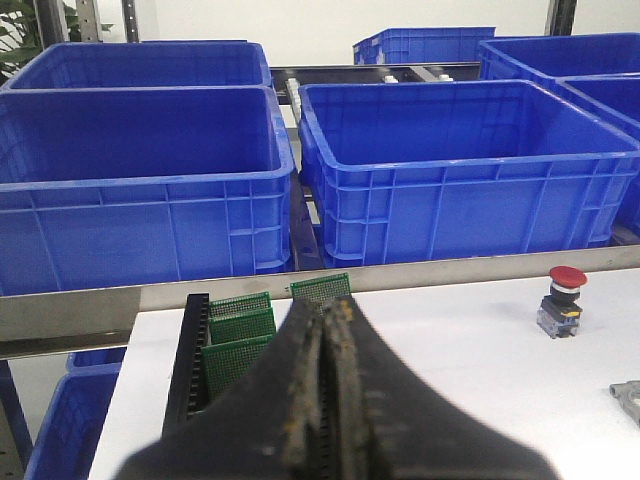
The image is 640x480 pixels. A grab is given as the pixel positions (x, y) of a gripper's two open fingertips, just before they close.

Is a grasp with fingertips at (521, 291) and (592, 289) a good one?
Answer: Yes

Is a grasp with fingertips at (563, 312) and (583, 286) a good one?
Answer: Yes

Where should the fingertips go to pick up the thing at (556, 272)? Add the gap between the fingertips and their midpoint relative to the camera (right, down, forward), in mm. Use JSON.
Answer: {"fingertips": [[535, 290], [592, 303]], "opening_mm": 58, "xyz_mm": [272, 88, 554]}

